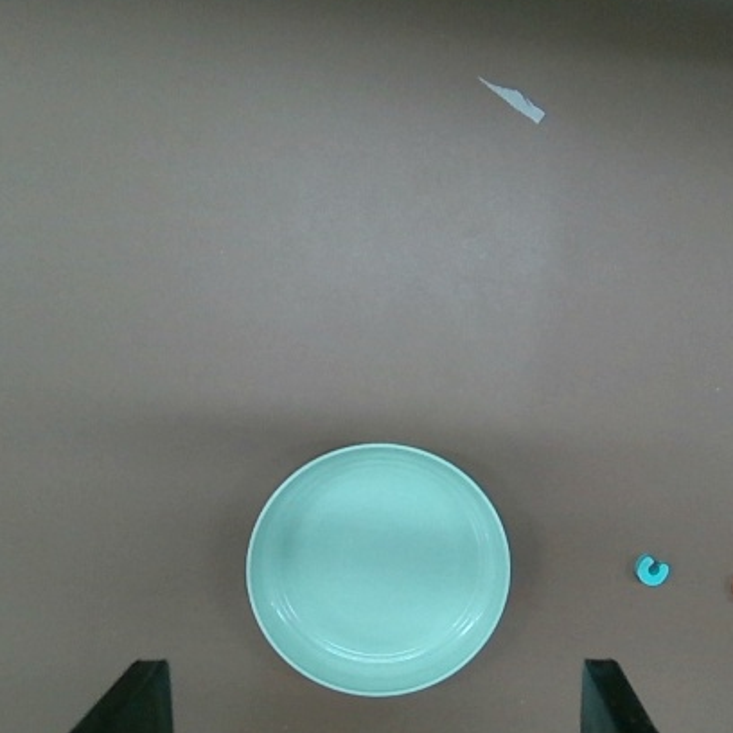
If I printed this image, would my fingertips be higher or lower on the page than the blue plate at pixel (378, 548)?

Lower

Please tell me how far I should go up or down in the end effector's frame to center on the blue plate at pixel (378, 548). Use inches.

down 3.0

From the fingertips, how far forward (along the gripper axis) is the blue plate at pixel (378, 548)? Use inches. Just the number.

14.6

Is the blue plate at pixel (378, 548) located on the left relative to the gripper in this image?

Yes

